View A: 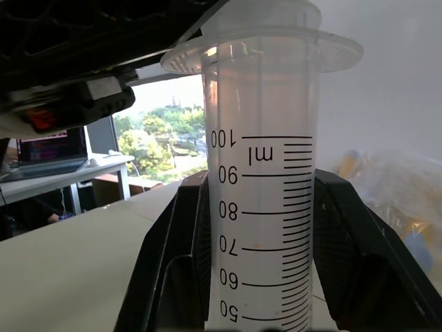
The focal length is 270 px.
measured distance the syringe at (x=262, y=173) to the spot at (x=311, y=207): 2 cm
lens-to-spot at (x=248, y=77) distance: 7 cm
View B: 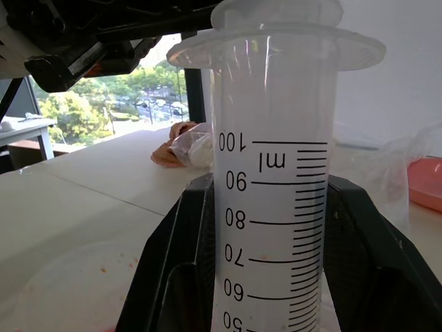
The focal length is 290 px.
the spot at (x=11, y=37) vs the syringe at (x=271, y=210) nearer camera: The syringe at (x=271, y=210)
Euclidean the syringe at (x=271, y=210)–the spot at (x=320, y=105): 3 cm
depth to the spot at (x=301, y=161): 7 cm
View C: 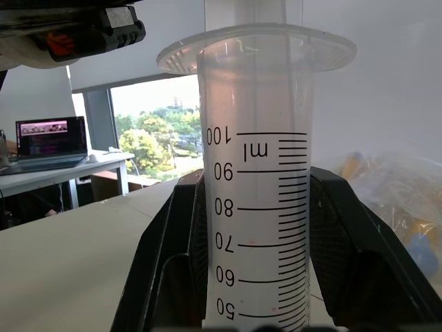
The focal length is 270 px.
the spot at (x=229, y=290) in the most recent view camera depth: 8 cm
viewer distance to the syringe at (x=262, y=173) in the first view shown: 7 cm
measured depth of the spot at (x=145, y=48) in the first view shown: 7 cm
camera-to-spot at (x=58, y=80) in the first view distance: 7 cm
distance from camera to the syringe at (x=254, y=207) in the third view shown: 7 cm
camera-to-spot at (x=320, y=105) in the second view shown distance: 8 cm
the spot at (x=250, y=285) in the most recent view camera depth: 8 cm
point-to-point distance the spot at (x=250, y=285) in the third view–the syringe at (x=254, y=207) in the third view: 2 cm
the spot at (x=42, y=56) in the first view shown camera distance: 7 cm
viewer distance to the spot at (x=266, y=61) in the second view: 7 cm
